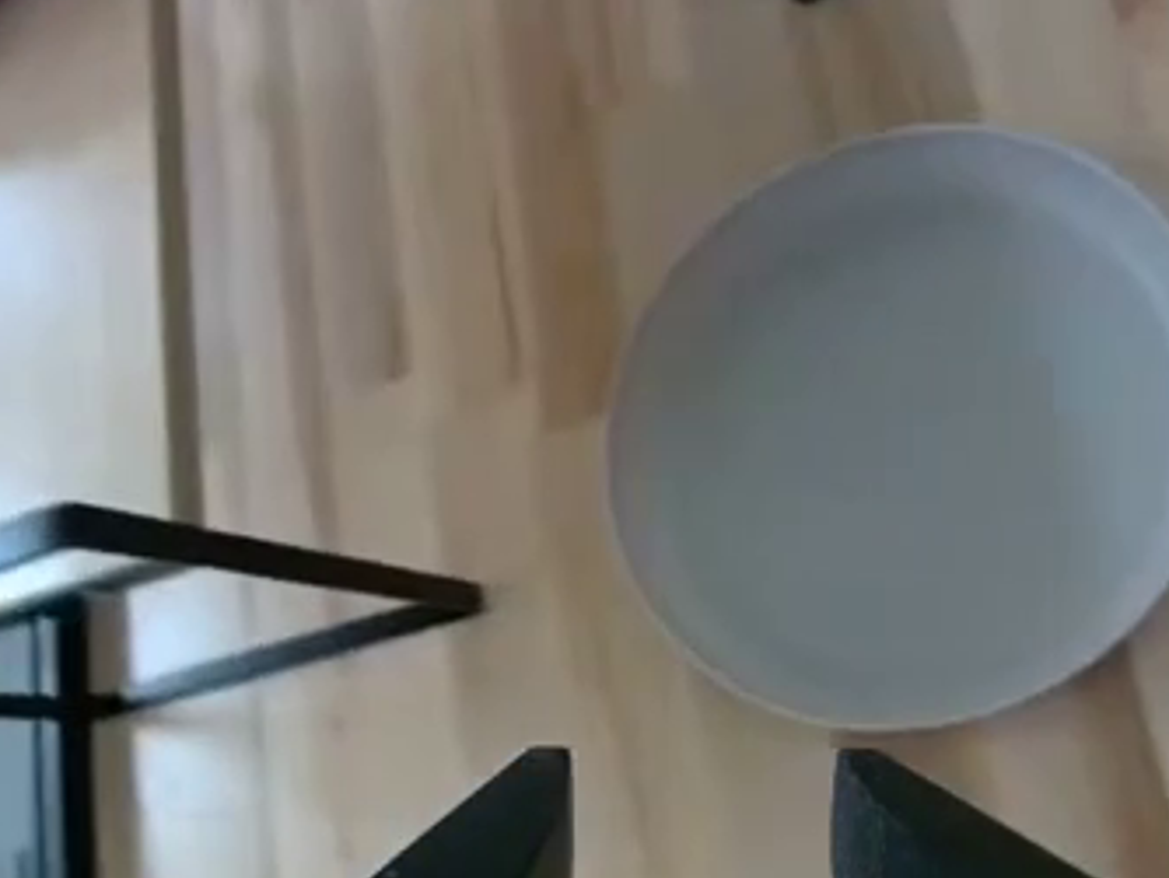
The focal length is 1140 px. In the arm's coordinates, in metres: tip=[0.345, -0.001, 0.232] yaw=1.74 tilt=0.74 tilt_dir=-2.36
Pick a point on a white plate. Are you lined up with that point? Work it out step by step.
White plate: pixel (922, 439)
Going straight down, the gripper lands at: (1054, 851)
Gap right in the picture ≈ -0.027 m
Gap up in the picture ≈ 0.125 m
Picture right, in the arm's axes = (cos(yaw), sin(yaw)) = (cos(1.74), sin(1.74)) = (-0.168, 0.986)
Picture up, in the arm's axes = (-sin(yaw), cos(yaw)) = (-0.986, -0.168)
Move = gap right × picture right + gap up × picture up = -0.027 × (-0.168, 0.986) + 0.125 × (-0.986, -0.168) = (-0.119, -0.048) m
Target = tip + move = (0.345, -0.001) + (-0.119, -0.048) = (0.226, -0.049) m
Distance to move = √((-0.119)² + (-0.048)²) = 0.128 m
Lined up (within 0.02 m)? 0.128 ≥ 0.02, so no
